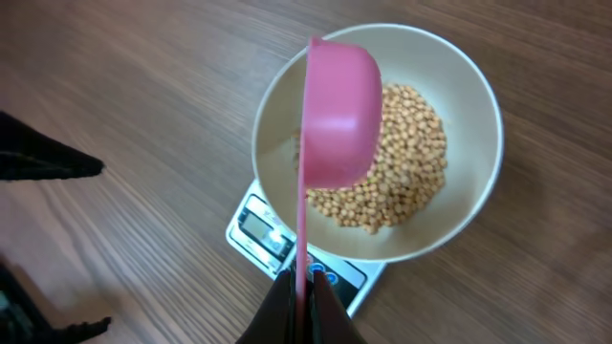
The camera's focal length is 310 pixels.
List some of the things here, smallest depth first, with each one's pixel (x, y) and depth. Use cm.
1. white bowl: [467, 106], 21.8 cm
2. digital kitchen scale: [253, 230], 32.2 cm

